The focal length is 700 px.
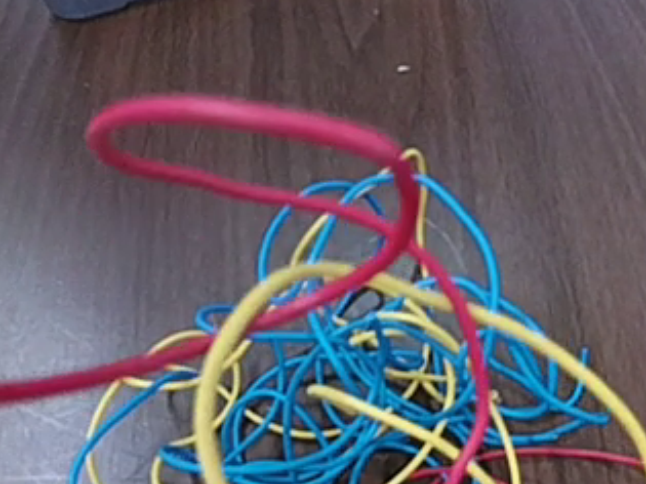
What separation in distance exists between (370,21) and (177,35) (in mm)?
84

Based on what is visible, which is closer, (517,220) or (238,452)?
(238,452)

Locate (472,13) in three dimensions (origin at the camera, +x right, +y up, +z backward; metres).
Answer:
(0.064, 0.101, -0.291)

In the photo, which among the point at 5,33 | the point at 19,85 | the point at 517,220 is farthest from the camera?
the point at 5,33

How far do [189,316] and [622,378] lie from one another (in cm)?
13.7

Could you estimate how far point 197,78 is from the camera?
0.277m

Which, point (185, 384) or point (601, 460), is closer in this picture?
point (601, 460)

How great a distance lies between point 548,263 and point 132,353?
5.42 inches

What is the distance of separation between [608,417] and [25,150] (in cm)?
23.5

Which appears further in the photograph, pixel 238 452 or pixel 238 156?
pixel 238 156

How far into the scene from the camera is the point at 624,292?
212 mm

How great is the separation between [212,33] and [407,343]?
0.550 ft

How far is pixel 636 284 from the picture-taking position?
0.701ft

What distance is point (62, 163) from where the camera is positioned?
259mm

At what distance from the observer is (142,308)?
22.1 centimetres

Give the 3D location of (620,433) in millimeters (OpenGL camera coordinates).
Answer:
(87, -57, -187)

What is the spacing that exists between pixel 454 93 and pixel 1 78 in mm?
200

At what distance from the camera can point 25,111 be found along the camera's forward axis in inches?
10.87

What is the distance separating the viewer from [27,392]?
204mm

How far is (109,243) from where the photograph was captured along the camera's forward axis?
237mm

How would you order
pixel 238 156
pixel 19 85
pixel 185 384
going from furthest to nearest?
pixel 19 85 → pixel 238 156 → pixel 185 384

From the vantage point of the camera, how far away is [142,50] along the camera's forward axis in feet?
0.952

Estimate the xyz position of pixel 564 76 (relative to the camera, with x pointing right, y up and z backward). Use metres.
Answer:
(0.097, 0.069, -0.267)
